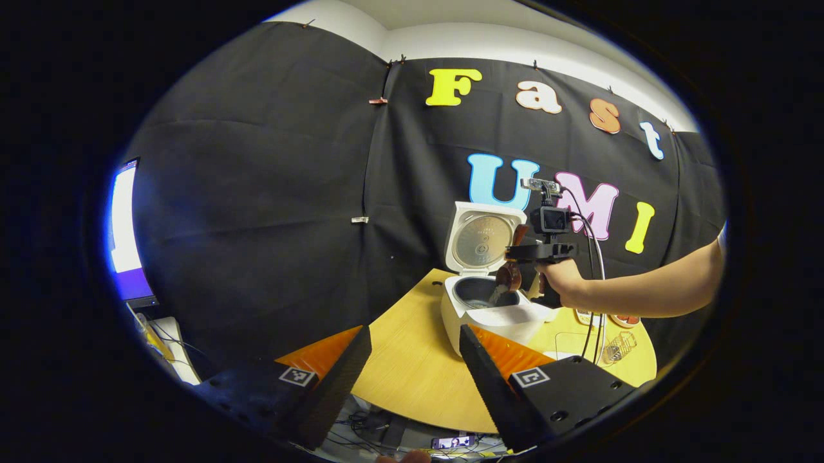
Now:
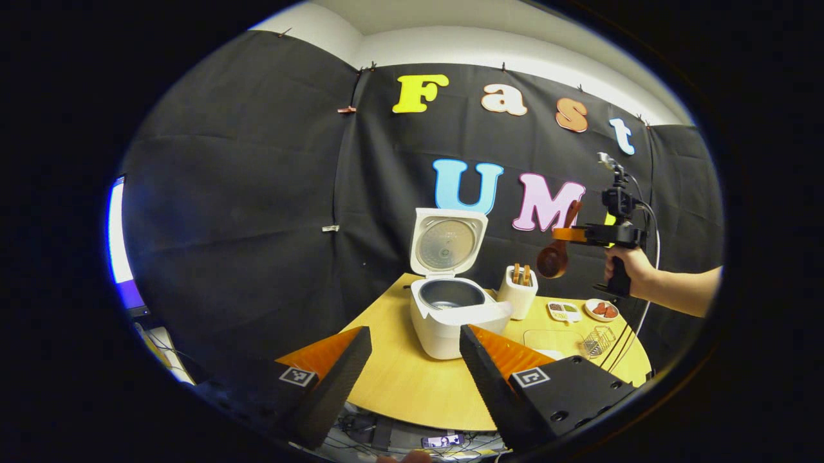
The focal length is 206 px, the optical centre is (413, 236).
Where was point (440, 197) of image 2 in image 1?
[474, 192]
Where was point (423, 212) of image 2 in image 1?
[462, 206]
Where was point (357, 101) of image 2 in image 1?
[389, 93]
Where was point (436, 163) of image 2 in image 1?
[471, 158]
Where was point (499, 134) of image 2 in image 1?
[535, 131]
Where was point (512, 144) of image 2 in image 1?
[547, 142]
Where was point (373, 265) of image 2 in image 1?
[401, 260]
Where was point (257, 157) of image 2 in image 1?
[285, 144]
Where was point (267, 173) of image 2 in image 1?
[296, 161]
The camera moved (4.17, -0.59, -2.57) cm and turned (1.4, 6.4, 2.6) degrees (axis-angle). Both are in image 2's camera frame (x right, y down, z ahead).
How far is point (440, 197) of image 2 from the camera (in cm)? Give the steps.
Match in image 1: (474, 192)
Lens distortion: too large to triangulate
Estimated depth ~ 94.6 cm
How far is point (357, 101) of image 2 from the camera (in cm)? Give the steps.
Match in image 1: (389, 93)
Lens distortion: too large to triangulate
Estimated depth ~ 93.4 cm
